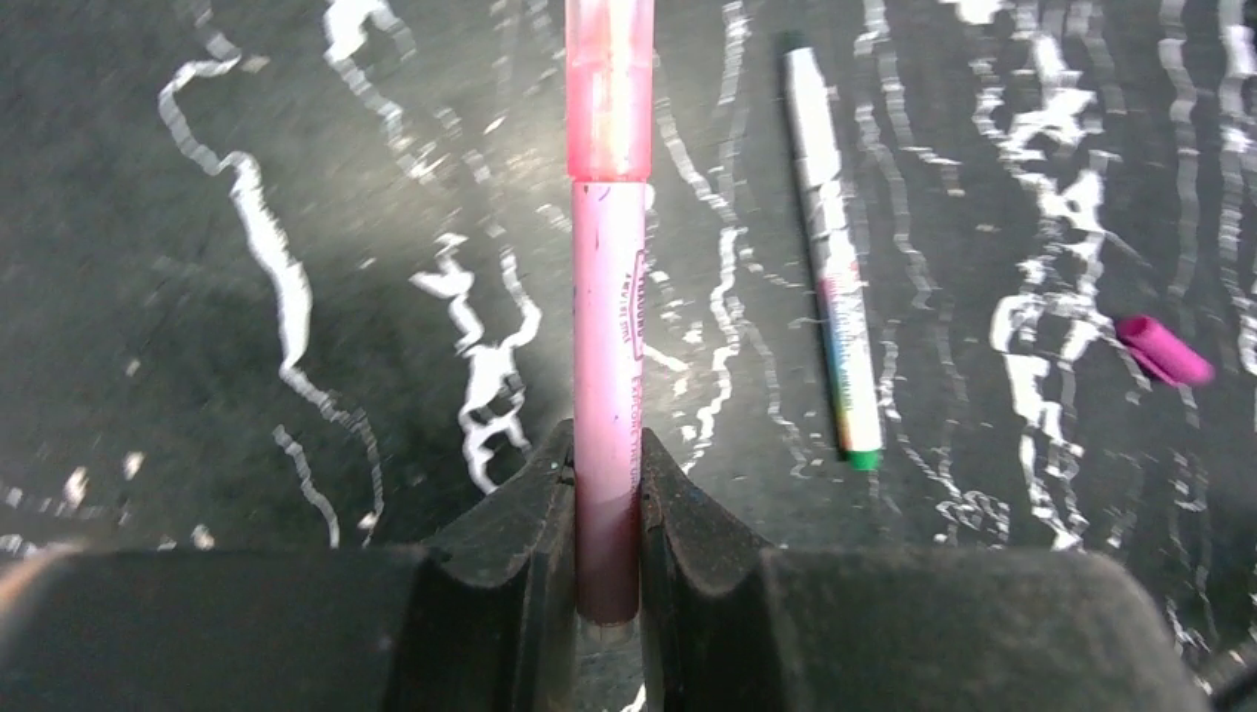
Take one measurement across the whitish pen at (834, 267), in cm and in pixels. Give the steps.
Physical size: about 12.9 cm
Endpoints: (799, 47), (866, 469)
Apparent size = sqrt((866 - 799)^2 + (469 - 47)^2) = 427 px
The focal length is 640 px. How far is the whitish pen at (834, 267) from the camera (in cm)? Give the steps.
Depth = focal length * physical size / apparent size = 640 * 12.9 / 427 = 19.3 cm
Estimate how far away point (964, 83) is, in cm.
20.7
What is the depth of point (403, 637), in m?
0.035
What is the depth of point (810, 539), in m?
0.212
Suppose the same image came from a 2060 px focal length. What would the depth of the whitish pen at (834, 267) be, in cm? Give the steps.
Depth = focal length * physical size / apparent size = 2060 * 12.9 / 427 = 62.2 cm
